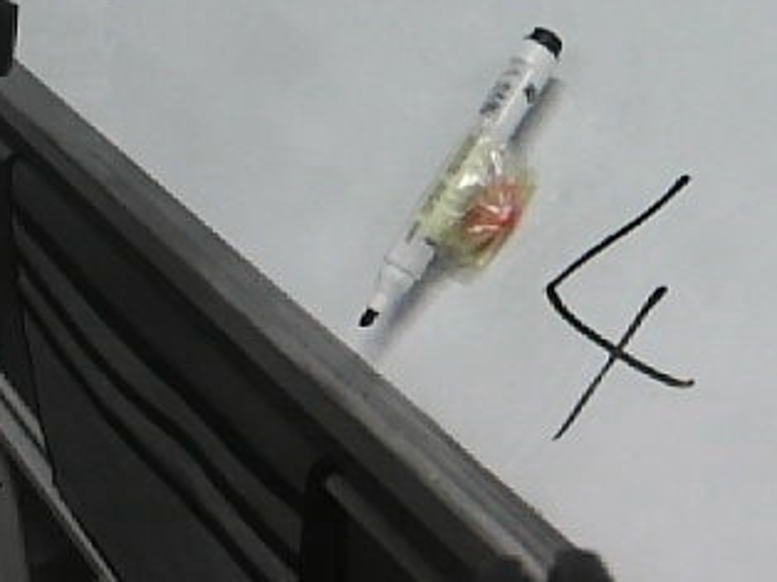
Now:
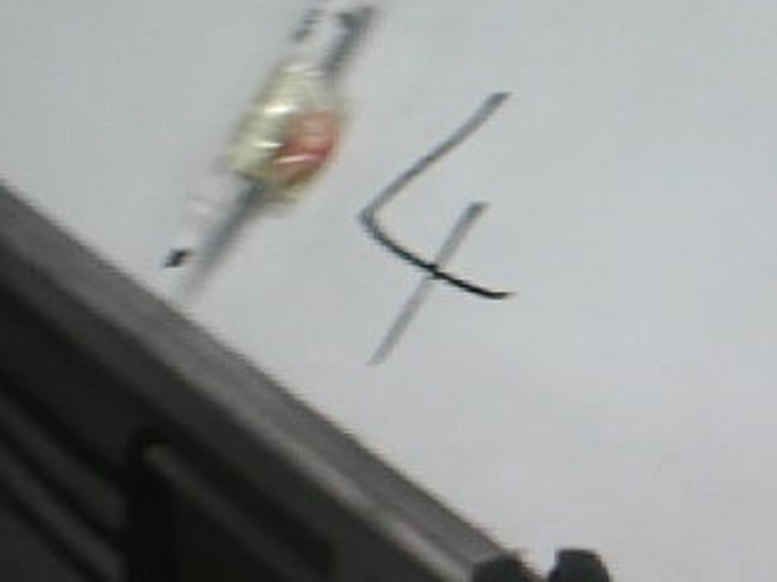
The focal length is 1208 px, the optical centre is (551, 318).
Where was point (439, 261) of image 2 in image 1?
[620, 342]
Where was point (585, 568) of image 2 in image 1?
on the gripper
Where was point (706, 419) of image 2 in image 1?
out of view
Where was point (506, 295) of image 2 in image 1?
[685, 384]
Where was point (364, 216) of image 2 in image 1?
[549, 290]
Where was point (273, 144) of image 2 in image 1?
[462, 214]
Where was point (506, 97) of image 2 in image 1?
[691, 180]
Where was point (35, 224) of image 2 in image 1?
[236, 272]
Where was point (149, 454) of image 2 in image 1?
[327, 483]
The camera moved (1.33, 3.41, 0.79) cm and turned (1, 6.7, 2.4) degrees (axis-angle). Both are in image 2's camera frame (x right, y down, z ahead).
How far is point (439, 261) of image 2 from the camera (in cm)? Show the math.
Match in image 1: (620, 342)
Lens distortion: small
Without the rotation = (620, 342) rotated by (-1, -6.7, -2.4) degrees = (480, 363)
Parallax in y = 363 - 261 = 102 px
Pixels from centre = 363 - 318 = 45 px
Depth = (focal length · move down - pixels from centre · move ahead) / parallax = (1208 · 3.41 - 45 · 0.79) / 102 = (4119.28 - 35.55) / 102 = 4083.73 / 102 = 40.0 cm
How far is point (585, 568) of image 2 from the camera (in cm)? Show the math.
Match in image 1: it moves with the camera, so can't triangulate
Estimated depth ≈ 10.5 cm
